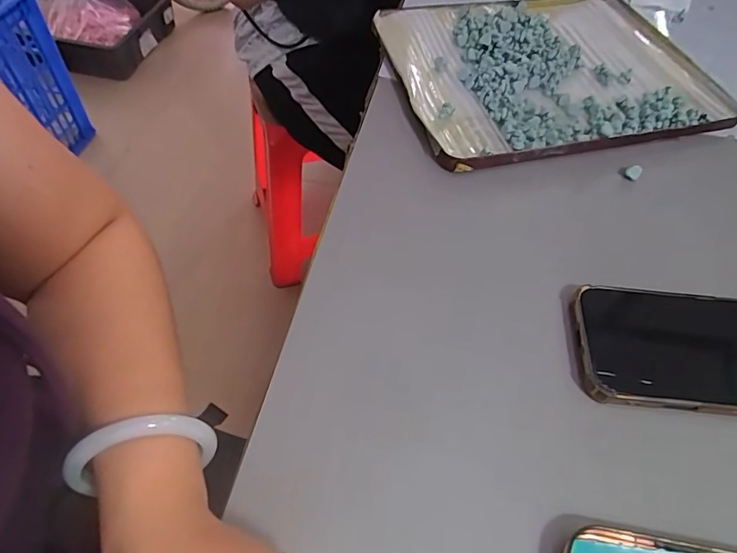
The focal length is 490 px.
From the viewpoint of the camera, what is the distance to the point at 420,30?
49.6 centimetres

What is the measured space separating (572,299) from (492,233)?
0.100 m

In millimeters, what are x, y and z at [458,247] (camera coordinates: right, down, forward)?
(75, -24, 405)

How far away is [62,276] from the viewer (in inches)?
10.55

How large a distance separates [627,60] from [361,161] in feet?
1.001

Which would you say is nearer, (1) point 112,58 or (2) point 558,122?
(2) point 558,122

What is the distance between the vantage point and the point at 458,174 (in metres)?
0.396

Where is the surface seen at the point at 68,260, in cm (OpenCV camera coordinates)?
(-16.5, -0.9, 27.4)

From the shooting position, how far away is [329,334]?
1.315 feet

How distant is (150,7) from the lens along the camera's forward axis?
1934mm

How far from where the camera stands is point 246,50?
0.856 metres

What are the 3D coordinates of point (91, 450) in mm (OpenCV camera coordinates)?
(-126, 79, 227)

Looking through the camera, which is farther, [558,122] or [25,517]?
[558,122]

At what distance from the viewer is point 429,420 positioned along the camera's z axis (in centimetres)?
38.0

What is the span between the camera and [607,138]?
0.409 m

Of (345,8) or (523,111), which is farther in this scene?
(345,8)

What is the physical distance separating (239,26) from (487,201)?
653mm

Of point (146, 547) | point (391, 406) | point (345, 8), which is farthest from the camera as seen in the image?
point (345, 8)

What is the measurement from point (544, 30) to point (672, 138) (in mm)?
177

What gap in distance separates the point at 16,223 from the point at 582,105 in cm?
44.0

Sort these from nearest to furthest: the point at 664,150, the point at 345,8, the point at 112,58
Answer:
the point at 664,150, the point at 345,8, the point at 112,58

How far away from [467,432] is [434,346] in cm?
6.9

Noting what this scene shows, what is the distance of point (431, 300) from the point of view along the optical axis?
1.328 feet
